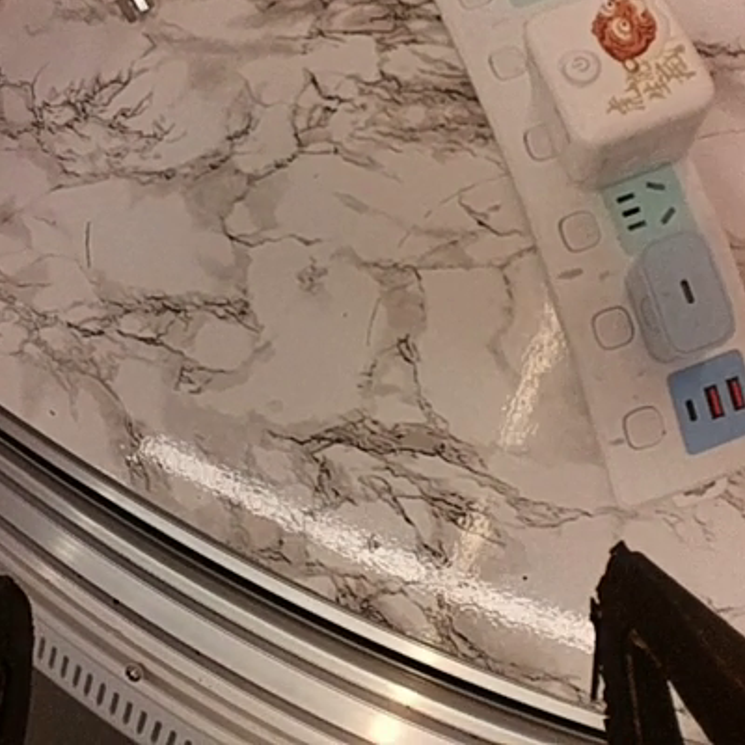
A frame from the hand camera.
**Which is safer from a crop that removes the top part of the photo, the power strip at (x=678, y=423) or the plug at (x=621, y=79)?**
the power strip

**If this image loads line by line from the top down, which of the power strip or the plug appears on screen first?**
the plug

